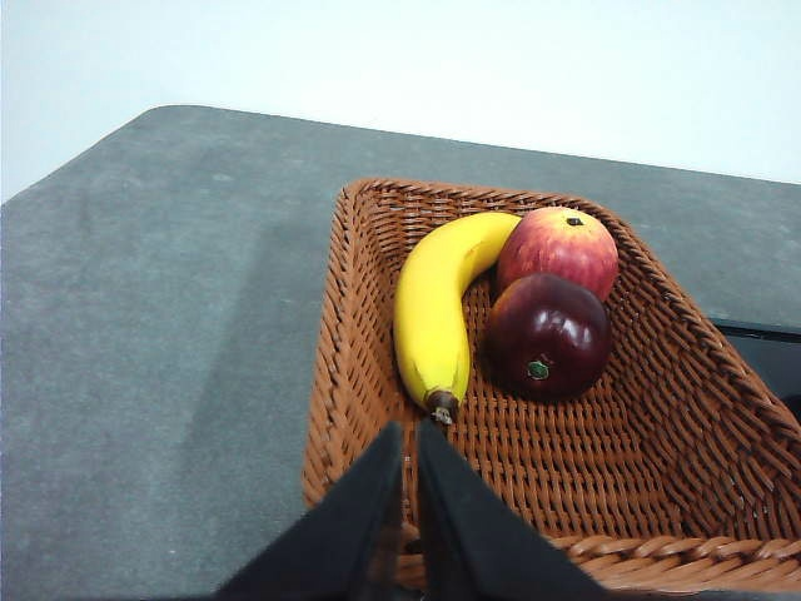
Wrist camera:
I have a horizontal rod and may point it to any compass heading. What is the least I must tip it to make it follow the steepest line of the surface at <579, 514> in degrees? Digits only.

1

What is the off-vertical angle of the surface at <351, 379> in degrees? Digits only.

25

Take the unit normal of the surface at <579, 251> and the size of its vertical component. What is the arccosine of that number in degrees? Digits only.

41

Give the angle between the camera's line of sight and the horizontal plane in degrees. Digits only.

33

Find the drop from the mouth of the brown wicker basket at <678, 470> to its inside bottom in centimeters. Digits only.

5.2

